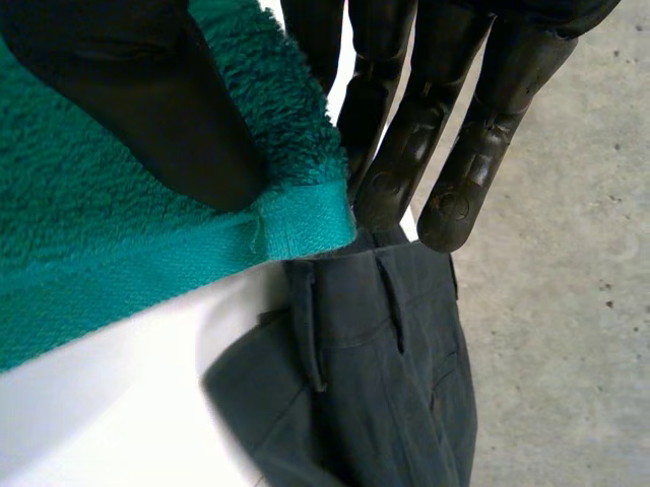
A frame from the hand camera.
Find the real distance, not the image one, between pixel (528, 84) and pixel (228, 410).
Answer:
about 160 mm
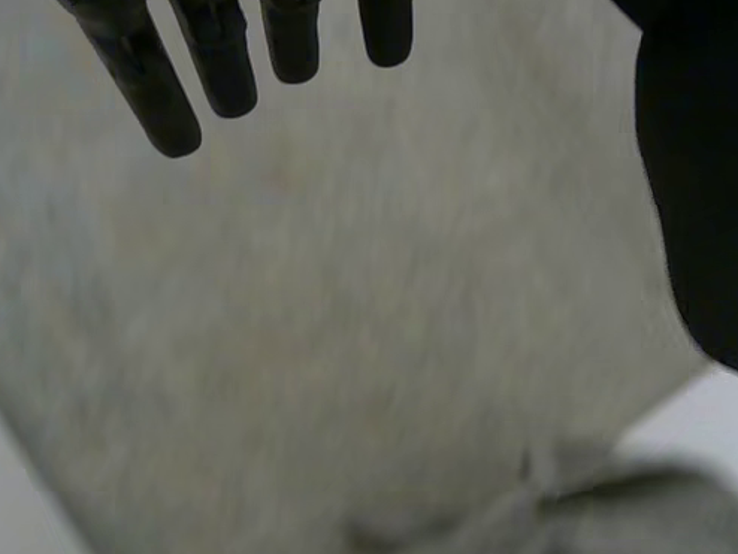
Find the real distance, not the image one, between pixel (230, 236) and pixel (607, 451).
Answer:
about 371 mm
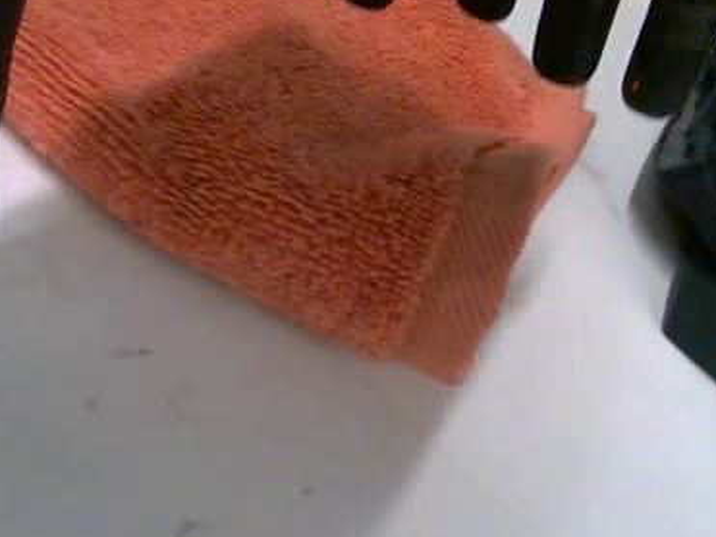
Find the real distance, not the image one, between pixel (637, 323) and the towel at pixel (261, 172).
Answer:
about 128 mm
